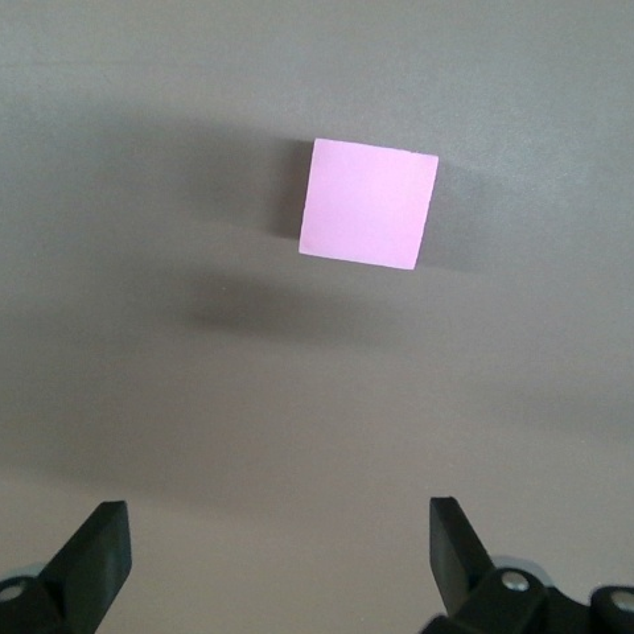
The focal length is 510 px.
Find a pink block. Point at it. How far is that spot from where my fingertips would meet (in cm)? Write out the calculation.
Where the fingertips would meet: at (281, 505), depth ~ 16.4 cm
Pink block: at (369, 194), depth ~ 25.9 cm
Forward = object depth - fingertip depth = 25.9 - 16.4 = 9.5 cm
Right of the fingertips ~ 3.8 cm
Down from the fingertips ~ -12.3 cm
Total distance = sqrt(forward**2 + right**2 + down**2) = sqrt(9.5**2 + 3.8**2 + (-12.3)**2) = 16.0 cm
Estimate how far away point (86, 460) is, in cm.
38.5
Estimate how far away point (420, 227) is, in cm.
26.2
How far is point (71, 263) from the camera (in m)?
0.340
